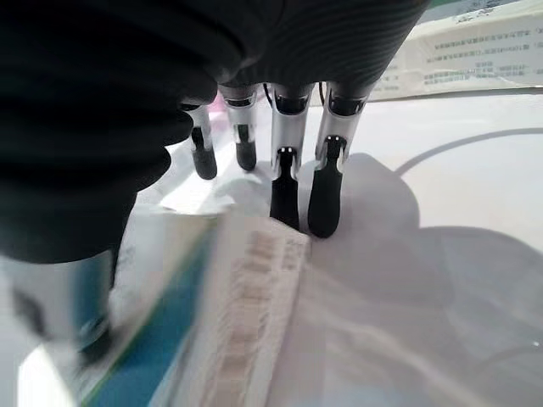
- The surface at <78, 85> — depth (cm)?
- around 4.4 cm
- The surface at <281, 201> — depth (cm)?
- around 11.9 cm
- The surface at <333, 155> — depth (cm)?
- around 10.9 cm
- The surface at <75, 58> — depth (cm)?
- around 4.1 cm
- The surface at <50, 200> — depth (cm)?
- around 5.1 cm
